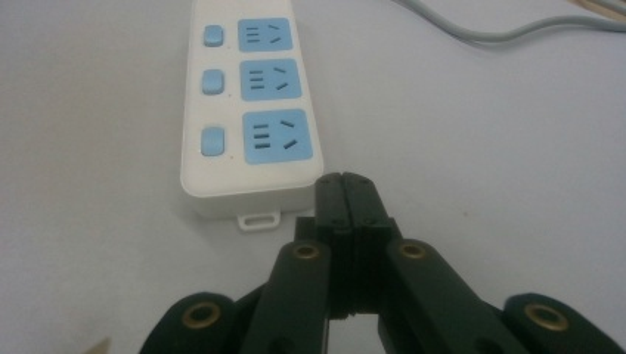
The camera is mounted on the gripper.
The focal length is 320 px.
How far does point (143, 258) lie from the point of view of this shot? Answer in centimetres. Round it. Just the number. 16
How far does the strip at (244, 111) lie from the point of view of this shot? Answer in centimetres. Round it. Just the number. 18
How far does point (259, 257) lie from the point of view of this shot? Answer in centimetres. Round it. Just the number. 17
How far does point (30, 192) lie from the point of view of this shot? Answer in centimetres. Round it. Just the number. 17
